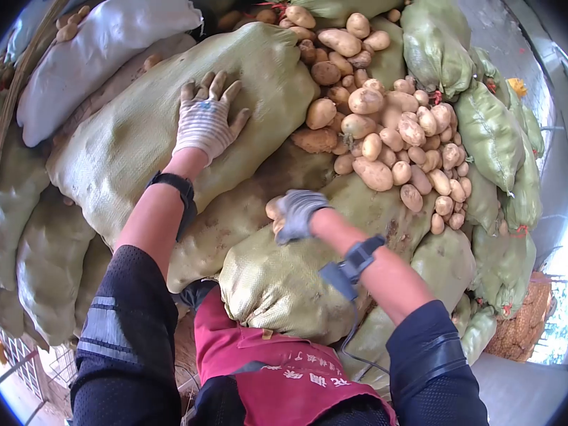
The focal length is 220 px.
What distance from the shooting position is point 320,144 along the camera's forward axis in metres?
0.47

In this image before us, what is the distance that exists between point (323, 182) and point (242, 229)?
0.797 ft

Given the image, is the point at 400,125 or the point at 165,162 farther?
the point at 400,125

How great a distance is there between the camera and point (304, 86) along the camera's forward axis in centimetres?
38.4

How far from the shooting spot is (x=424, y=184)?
1.666 ft

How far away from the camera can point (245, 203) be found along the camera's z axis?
19.48 inches

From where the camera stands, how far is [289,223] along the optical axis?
384 mm

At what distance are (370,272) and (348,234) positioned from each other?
0.06 meters

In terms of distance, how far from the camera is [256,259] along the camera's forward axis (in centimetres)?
44.0

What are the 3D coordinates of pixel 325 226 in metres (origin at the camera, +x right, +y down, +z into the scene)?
(0.062, 0.020, 0.322)

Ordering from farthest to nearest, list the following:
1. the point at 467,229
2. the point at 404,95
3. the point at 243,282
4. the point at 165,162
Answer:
the point at 467,229
the point at 404,95
the point at 243,282
the point at 165,162

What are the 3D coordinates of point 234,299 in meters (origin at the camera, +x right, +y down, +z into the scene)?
(-0.104, 0.183, 0.429)

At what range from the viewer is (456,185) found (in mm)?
529

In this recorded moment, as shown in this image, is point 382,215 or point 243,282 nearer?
point 243,282

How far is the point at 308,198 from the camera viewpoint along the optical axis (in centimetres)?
38.2

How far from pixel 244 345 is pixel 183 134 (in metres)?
0.40

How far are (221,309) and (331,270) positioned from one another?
1.097 ft

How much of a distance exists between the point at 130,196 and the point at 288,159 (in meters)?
0.35

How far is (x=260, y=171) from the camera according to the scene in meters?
0.48

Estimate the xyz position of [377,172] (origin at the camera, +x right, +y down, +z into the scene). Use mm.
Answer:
(216, -96, 469)

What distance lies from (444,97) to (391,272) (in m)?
0.68

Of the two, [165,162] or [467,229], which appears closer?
[165,162]

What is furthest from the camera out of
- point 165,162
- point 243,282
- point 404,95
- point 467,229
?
point 467,229
